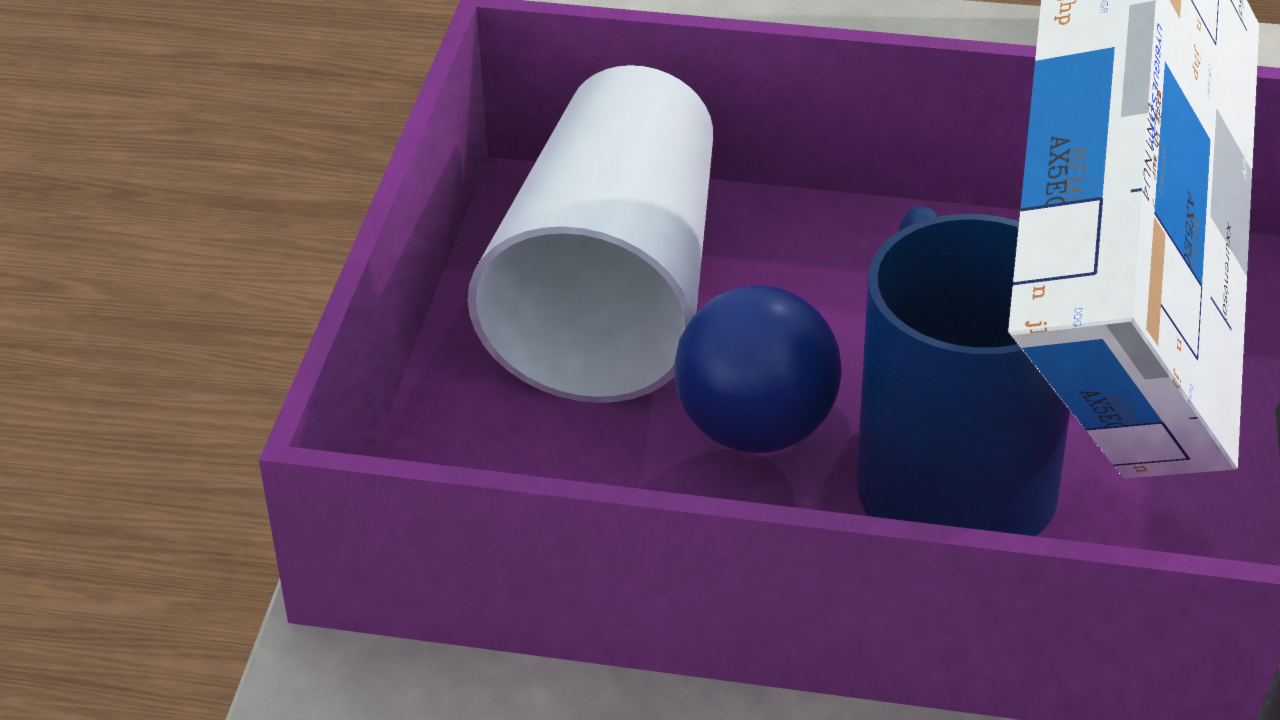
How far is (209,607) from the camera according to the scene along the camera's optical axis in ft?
6.70

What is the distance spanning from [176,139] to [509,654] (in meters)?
1.86

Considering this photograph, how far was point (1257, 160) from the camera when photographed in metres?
0.89

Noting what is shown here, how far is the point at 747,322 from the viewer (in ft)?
2.57

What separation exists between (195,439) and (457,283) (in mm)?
1343

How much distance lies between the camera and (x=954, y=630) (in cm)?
72.4

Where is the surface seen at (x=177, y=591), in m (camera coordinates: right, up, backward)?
(-0.400, -0.200, -2.058)

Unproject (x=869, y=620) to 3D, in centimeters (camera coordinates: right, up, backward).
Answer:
(7.0, -8.0, -72.8)

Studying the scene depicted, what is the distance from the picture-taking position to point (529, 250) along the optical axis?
874 mm

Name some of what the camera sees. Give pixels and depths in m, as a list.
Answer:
- box (1140, 225): 0.685 m
- ball (757, 369): 0.780 m

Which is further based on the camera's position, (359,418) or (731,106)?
(731,106)

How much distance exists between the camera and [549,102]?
0.94 m

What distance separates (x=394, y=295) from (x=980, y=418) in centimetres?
21.8

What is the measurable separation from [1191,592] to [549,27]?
35.3cm

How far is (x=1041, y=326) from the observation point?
68.4cm

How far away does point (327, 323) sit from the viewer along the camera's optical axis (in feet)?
2.55

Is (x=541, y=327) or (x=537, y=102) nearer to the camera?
(x=541, y=327)
